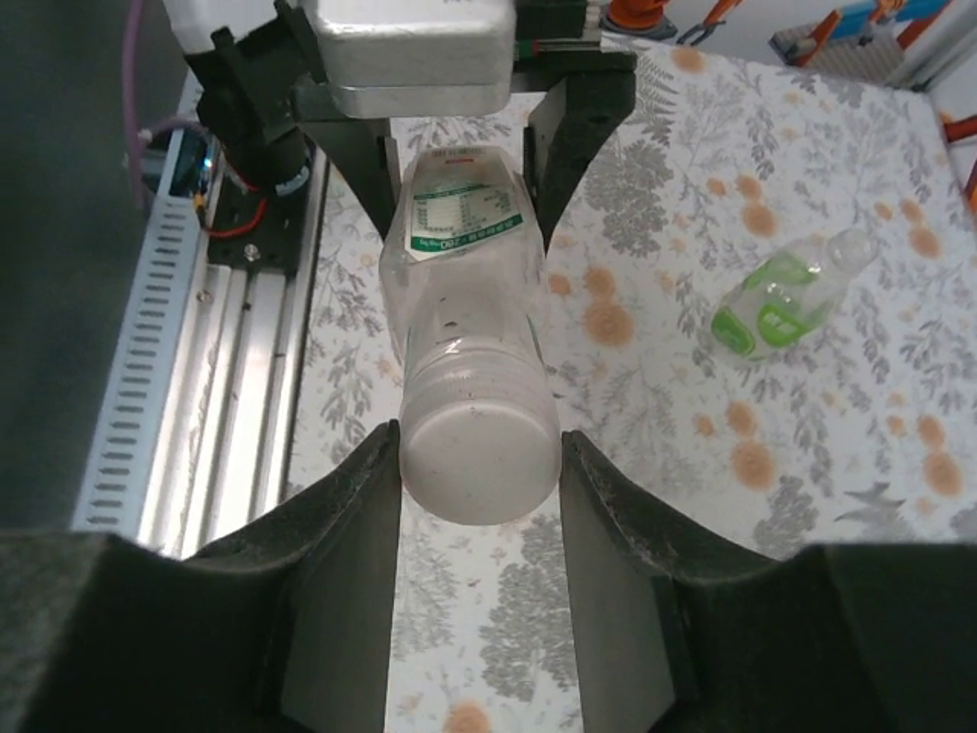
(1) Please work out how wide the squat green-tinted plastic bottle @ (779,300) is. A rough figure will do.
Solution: approximately 6 cm
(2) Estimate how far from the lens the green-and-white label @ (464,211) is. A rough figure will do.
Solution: approximately 22 cm
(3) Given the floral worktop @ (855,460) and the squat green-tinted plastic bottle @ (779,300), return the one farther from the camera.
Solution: the floral worktop
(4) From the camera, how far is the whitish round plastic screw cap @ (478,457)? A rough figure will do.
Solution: approximately 14 cm
